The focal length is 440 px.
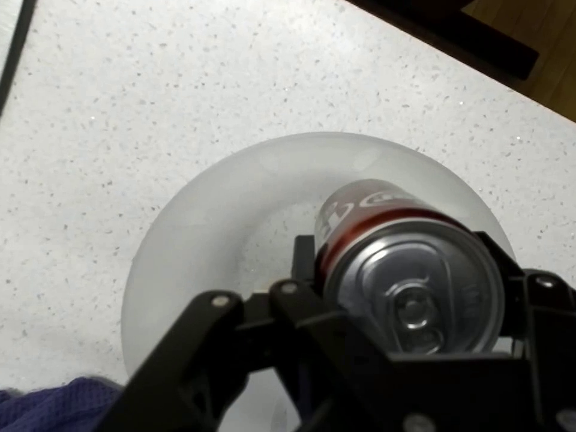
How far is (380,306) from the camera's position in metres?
0.138

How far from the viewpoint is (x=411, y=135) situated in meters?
0.287

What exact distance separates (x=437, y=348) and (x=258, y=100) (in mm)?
196

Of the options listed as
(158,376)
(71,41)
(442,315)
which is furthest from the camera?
(71,41)

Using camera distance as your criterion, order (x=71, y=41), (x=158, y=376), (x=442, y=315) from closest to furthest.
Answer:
(x=158, y=376) → (x=442, y=315) → (x=71, y=41)

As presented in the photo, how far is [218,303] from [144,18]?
222 millimetres

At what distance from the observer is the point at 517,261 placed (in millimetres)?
303

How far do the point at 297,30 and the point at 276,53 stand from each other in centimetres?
1.9

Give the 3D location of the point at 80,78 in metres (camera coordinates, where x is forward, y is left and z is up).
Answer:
(0.277, 0.127, 0.085)

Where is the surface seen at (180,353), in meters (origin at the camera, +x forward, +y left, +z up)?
(0.097, 0.023, -0.030)

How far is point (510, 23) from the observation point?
3.714 ft

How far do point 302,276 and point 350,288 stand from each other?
0.66 inches

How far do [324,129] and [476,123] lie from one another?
101mm

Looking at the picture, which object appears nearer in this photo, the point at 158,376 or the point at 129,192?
the point at 158,376

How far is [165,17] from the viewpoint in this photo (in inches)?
10.68

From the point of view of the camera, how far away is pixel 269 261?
30.0 cm

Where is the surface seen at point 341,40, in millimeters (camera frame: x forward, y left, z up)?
(276, -34, 110)

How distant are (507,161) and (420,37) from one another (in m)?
0.945

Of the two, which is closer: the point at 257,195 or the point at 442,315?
the point at 442,315

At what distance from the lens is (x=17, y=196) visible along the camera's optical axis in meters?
0.289

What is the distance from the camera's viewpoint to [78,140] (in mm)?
284

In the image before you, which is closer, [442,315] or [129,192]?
[442,315]

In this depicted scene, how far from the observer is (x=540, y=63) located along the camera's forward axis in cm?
115.1
